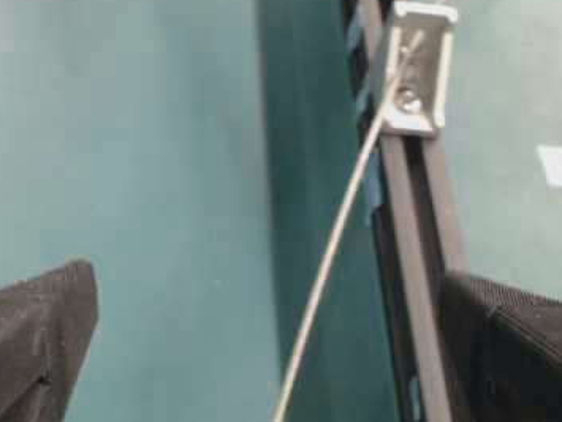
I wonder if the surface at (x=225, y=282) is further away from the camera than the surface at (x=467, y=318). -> Yes.
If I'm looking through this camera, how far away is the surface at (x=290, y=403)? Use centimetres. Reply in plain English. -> Around 28.3 cm.
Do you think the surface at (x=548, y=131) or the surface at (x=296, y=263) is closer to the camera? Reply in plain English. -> It looks like the surface at (x=296, y=263) is nearer.
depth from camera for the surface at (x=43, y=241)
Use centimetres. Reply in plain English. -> About 29.9 cm from the camera.
